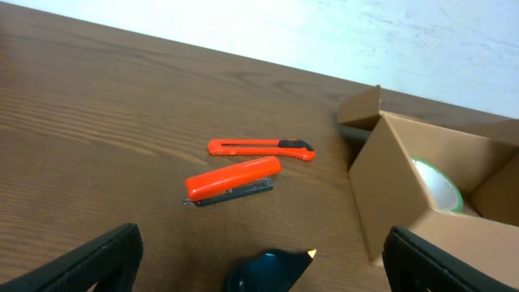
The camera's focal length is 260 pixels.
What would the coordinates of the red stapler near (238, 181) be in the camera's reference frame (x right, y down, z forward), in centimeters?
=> [-2.4, 3.6, 27.2]
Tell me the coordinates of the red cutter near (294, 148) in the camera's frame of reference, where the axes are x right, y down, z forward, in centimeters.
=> [4.5, 0.3, 36.2]
